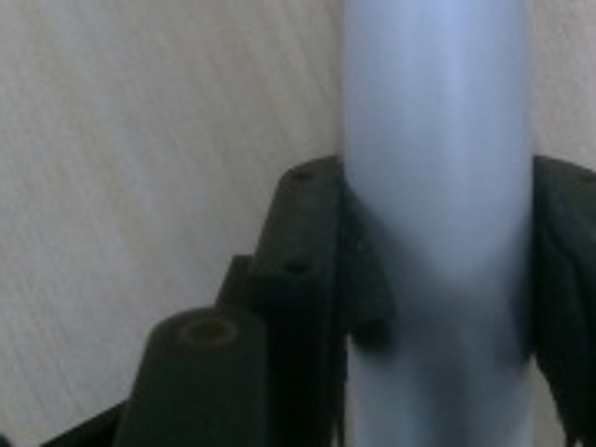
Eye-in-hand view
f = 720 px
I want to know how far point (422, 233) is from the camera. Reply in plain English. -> Point (422, 233) lies at roughly 0.084 metres from the camera.
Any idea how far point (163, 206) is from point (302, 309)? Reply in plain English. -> Straight-line distance, point (163, 206) to point (302, 309): 0.053 metres.
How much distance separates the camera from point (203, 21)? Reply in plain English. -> In camera coordinates, point (203, 21) has a depth of 0.111 metres.
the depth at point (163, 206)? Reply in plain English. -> From the lens, point (163, 206) is about 0.119 metres away.
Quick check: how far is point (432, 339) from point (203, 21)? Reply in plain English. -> In the real scene, point (432, 339) and point (203, 21) are separated by 0.060 metres, point to point.
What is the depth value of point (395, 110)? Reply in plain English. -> Judging by eye, point (395, 110) is 0.083 metres from the camera.
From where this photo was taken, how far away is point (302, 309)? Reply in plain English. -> The camera sees point (302, 309) at a depth of 0.073 metres.
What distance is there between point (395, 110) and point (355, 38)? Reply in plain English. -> Between point (395, 110) and point (355, 38), the distance is 0.011 metres.
